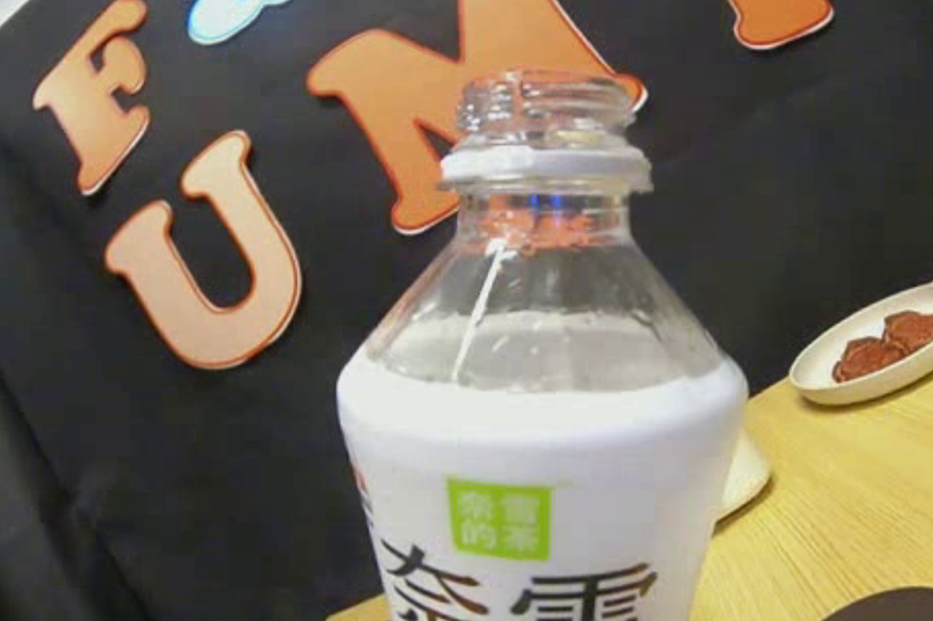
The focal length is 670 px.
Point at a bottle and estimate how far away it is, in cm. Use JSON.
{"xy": [546, 390], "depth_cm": 7.9}
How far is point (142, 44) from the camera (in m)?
0.76
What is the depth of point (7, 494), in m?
0.69
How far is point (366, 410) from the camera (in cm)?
8.4
